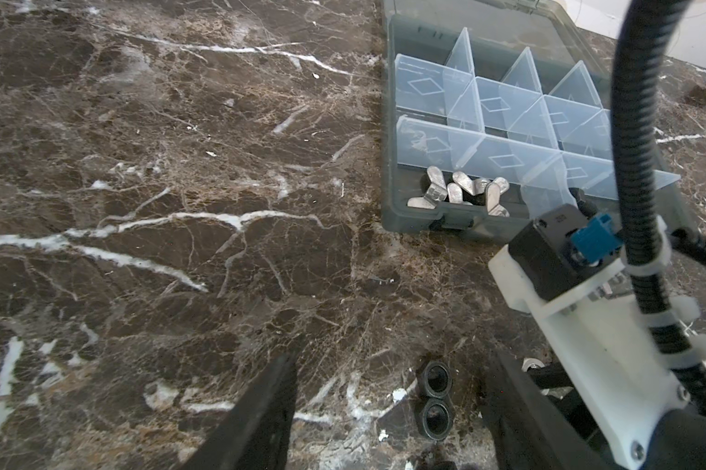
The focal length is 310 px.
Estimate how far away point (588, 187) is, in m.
0.317
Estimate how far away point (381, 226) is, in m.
0.254
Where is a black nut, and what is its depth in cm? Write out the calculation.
Location: (432, 410)
Edges: (416, 419), (452, 419)
Size in pixels = 452 - 416 = 36 px
Physical size: about 2.4 cm
Depth = focal length * physical size / size in pixels = 310 * 2.4 / 36 = 20.7 cm
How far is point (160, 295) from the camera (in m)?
0.191
